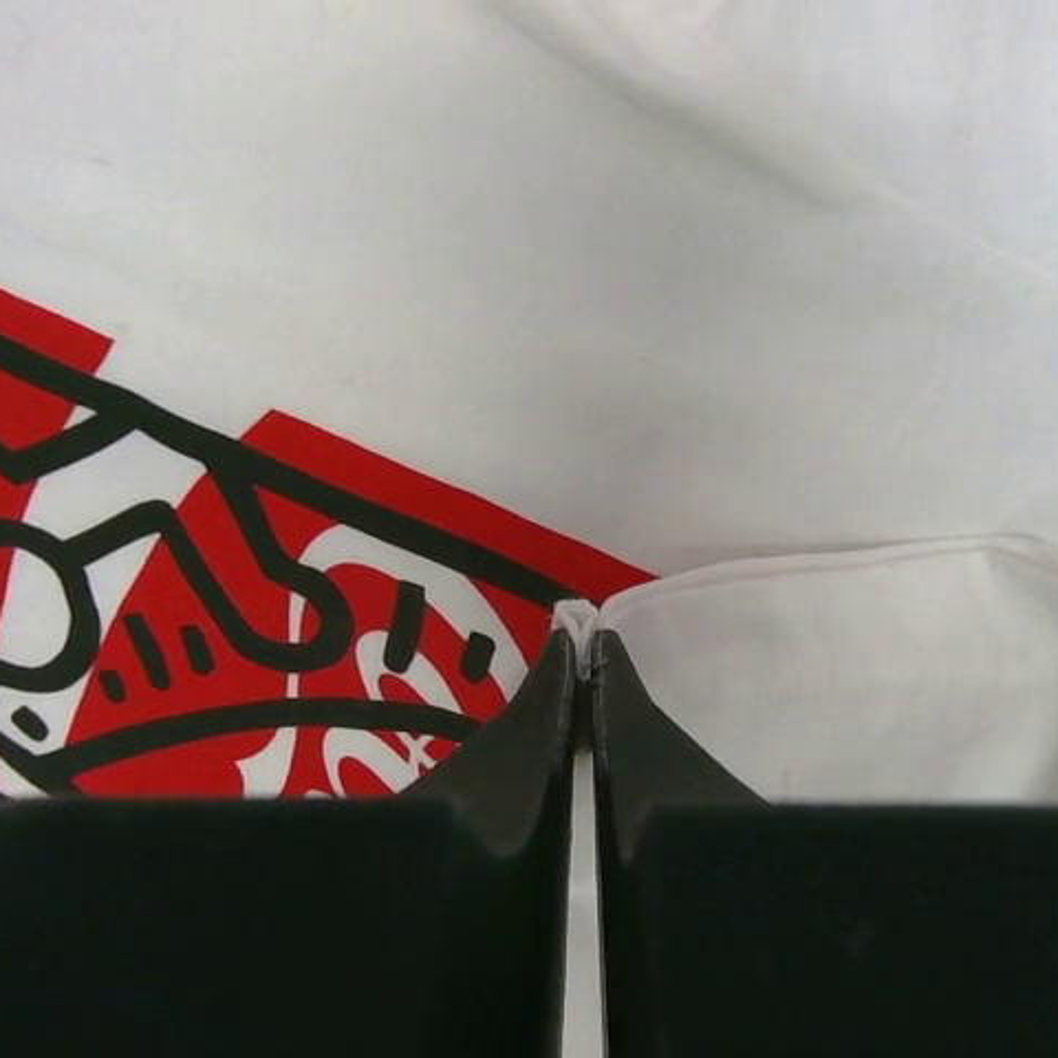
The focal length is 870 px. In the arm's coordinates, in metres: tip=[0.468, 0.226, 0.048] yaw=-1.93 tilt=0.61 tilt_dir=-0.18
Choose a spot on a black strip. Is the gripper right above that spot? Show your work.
Black strip: at (408, 611)
Where the gripper would land: (606, 592)
Error right in the image ≈ -0.042 m
Error up in the image ≈ -0.006 m
Image right, in the arm's axes = (cos(yaw), sin(yaw)) = (cos(-1.93), sin(-1.93)) = (-0.352, -0.936)
Image up, in the arm's axes = (-sin(yaw), cos(yaw)) = (0.936, -0.352)
Move = error right × image right + error up × image up = -0.042 × (-0.352, -0.936) + (-0.006) × (0.936, -0.352) = (0.009, 0.041) m
Goal = tip + move = (0.468, 0.226) + (0.009, 0.041) = (0.477, 0.267) m
Length of the move = √(0.009² + 0.041²) = 0.042 m
Lined up (within 0.02 m)? 0.042 ≥ 0.02, so no
